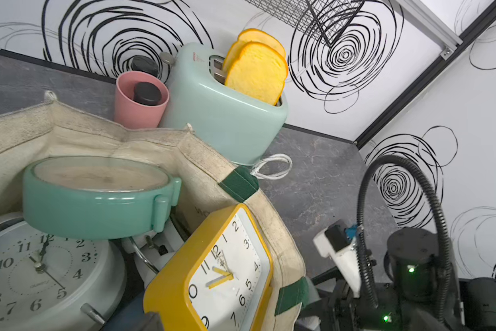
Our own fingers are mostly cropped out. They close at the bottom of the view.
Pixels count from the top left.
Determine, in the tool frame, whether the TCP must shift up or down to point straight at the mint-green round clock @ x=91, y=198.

Down.

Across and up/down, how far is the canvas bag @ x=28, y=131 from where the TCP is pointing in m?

Left 0.200m, then up 0.020m.

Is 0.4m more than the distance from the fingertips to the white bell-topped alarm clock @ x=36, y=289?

Yes.

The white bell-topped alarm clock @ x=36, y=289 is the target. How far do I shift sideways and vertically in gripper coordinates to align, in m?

Left 0.209m, then down 0.095m.

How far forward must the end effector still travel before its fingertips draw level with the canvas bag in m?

0.134m.

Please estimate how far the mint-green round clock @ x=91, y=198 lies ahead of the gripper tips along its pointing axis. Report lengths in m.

0.124m.

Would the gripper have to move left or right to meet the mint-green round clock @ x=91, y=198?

Left.

